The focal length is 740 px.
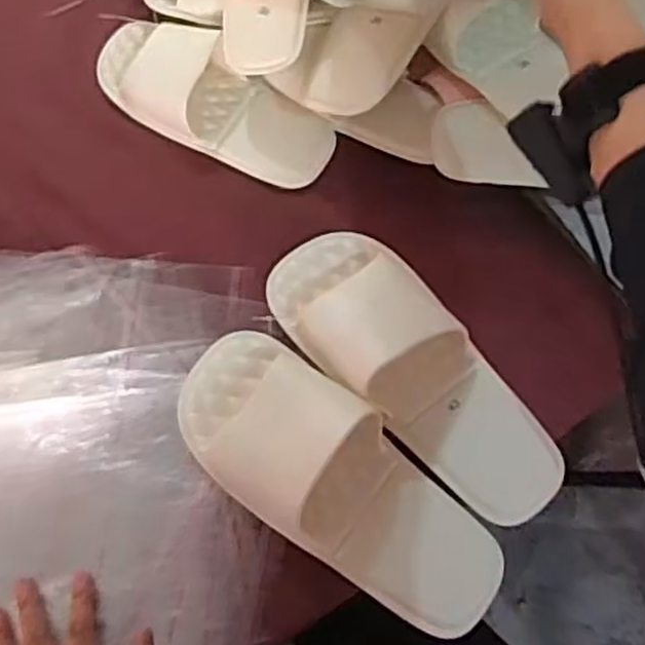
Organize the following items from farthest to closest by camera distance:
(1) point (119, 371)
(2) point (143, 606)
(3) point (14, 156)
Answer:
(3) point (14, 156) > (1) point (119, 371) > (2) point (143, 606)

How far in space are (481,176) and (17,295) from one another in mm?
392

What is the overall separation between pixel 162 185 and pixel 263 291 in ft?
0.456

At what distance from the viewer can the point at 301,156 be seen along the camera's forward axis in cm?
65.2

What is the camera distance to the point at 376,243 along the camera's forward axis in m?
0.615

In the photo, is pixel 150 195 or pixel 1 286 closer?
pixel 1 286

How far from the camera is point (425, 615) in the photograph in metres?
0.529

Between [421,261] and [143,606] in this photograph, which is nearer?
[143,606]

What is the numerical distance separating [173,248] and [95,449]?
191mm

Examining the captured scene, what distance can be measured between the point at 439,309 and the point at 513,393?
8.6 centimetres

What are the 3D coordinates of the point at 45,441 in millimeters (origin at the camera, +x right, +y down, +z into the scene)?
(-210, 89, 560)

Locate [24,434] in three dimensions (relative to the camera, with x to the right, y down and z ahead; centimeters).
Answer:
(-22.5, 8.5, 55.7)

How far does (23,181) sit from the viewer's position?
647 millimetres

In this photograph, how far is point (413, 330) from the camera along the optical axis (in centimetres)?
55.6

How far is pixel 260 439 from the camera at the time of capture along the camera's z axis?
533 mm

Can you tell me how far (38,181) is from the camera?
648 mm

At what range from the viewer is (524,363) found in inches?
23.81

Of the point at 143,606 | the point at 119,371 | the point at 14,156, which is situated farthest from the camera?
the point at 14,156

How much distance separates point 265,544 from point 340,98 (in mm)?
357

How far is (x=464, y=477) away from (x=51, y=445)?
311 mm

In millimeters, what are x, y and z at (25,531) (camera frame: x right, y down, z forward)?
(-217, 152, 544)

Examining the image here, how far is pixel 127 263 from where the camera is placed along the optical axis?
2.031ft
